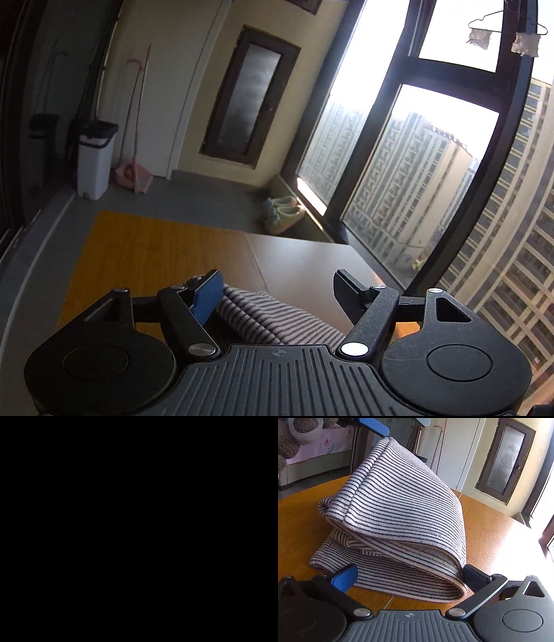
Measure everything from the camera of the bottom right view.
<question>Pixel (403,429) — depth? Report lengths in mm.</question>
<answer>~1693 mm</answer>
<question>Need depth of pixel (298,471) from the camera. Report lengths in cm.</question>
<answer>~118.4 cm</answer>
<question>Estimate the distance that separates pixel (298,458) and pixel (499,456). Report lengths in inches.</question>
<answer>~84.9 in</answer>
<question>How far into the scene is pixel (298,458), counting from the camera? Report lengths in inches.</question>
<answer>~43.3 in</answer>
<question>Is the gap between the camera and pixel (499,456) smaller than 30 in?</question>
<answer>no</answer>
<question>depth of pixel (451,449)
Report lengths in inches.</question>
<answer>~66.9 in</answer>
